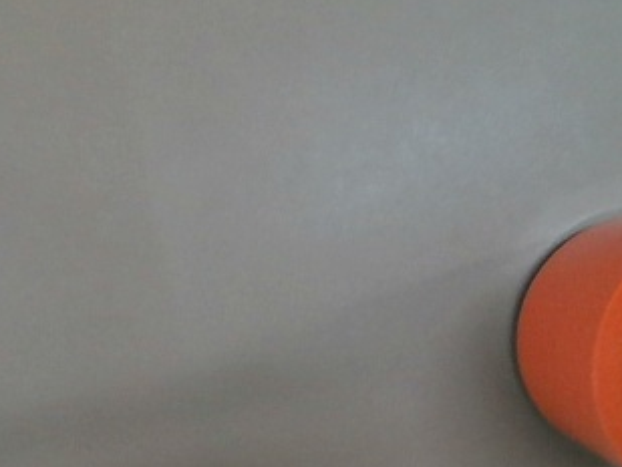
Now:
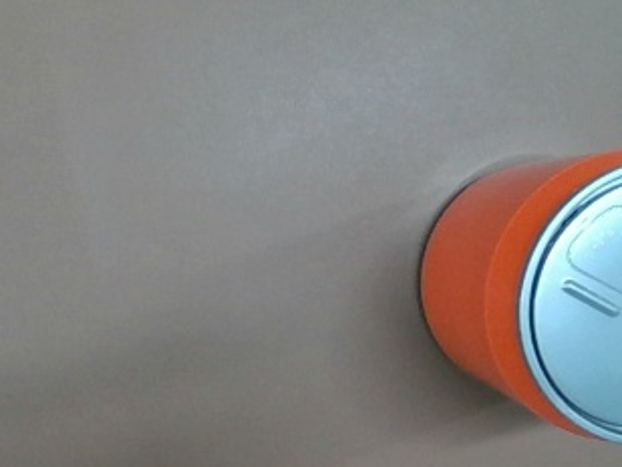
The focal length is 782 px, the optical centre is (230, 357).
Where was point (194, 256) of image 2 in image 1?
[278, 309]
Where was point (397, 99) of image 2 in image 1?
[493, 150]
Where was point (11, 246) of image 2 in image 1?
[94, 297]
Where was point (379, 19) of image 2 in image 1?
[475, 68]
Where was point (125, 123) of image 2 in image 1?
[212, 175]
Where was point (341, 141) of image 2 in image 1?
[433, 193]
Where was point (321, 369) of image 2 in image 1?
[408, 428]
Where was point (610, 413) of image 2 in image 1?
out of view
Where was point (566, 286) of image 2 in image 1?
out of view
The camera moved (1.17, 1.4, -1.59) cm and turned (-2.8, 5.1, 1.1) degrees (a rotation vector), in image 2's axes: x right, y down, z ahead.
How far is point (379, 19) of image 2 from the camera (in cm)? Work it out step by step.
Same point in image 1: (475, 68)
Lens distortion: small
Corrected for the turn = (475, 68) rotated by (2.8, -5.1, -1.1) degrees = (399, 27)
Shift in x = 399 − 379 = 20 px
Pixels from centre = 399 − 230 = 169 px
Depth = (focal length × move right − pixels from centre × move ahead) ÷ shift = (782 × 1.17 − 169 × (-1.59)) ÷ 20 = (914.94 − (-268.71)) ÷ 20 = 1183.65 ÷ 20 = 59.2 cm
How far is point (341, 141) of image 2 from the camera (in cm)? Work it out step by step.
Same point in image 1: (433, 193)
Lens distortion: small
Corrected for the turn = (433, 193) rotated by (2.8, -5.1, -1.1) degrees = (359, 153)
Shift in x = 359 − 341 = 18 px
Pixels from centre = 359 − 230 = 129 px
Depth = (focal length × move right − pixels from centre × move ahead) ÷ shift = (782 × 1.17 − 129 × (-1.59)) ÷ 18 = (914.94 − (-205.11)) ÷ 18 = 1120.05 ÷ 18 = 62.2 cm
